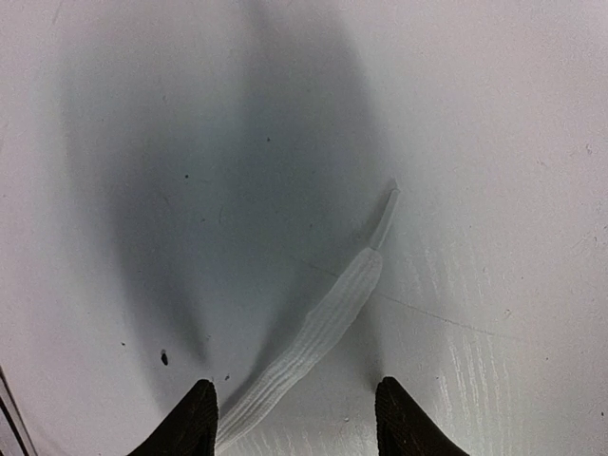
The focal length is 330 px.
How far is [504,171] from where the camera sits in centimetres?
9.0

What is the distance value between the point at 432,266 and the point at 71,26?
0.179 m

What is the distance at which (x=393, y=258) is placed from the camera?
96 millimetres

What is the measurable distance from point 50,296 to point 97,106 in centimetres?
8.2

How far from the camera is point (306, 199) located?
0.098 metres

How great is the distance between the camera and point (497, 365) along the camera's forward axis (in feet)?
0.306

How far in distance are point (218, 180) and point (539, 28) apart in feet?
0.438

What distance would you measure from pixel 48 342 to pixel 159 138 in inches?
4.17

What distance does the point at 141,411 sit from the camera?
109 mm

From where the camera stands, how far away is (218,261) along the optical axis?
10.1cm

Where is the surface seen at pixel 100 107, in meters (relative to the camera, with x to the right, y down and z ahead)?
(-0.075, -0.046, 0.104)

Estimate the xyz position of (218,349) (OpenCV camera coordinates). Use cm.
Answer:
(-2.6, 4.1, 10.3)

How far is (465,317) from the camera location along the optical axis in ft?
0.308

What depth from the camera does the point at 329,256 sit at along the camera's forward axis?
0.098 m
